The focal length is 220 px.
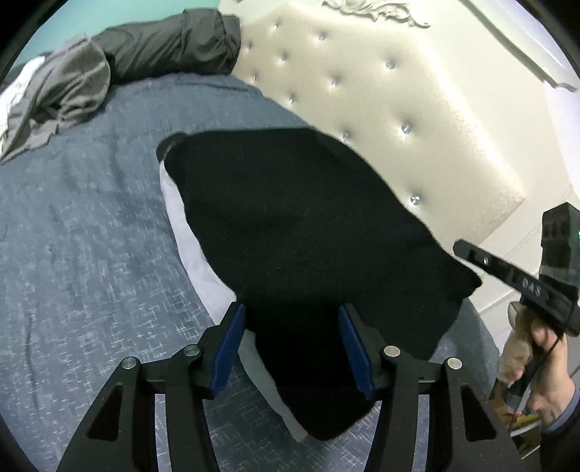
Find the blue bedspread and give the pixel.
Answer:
(90, 235)

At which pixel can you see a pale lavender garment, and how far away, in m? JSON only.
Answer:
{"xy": [189, 232], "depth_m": 0.186}

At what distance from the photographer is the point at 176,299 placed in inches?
6.78

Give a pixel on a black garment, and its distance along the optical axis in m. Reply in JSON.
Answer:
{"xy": [308, 225], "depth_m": 0.162}

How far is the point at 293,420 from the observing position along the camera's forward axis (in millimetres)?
122

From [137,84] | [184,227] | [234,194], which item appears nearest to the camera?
[234,194]

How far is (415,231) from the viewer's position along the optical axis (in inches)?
7.78

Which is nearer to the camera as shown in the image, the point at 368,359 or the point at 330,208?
the point at 368,359

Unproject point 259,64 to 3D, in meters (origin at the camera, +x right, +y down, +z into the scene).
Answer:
(-0.095, -0.546, 0.499)

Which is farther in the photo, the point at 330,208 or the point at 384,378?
the point at 330,208

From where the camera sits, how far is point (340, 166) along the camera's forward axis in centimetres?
21.7

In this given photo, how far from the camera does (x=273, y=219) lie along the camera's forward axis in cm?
15.9

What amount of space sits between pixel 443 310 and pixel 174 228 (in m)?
0.26

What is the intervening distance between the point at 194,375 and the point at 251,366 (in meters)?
0.09

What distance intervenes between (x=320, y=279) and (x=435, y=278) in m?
0.12

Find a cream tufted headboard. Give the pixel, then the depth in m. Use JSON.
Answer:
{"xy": [398, 108], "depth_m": 0.320}

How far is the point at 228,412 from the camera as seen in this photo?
0.439 feet

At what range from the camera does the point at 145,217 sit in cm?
21.5

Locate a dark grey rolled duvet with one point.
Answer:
(174, 44)

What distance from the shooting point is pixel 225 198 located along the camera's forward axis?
0.540ft

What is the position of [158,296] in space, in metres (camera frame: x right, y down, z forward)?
(-0.117, 0.042, 0.169)

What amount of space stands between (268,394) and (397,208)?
20.4 centimetres
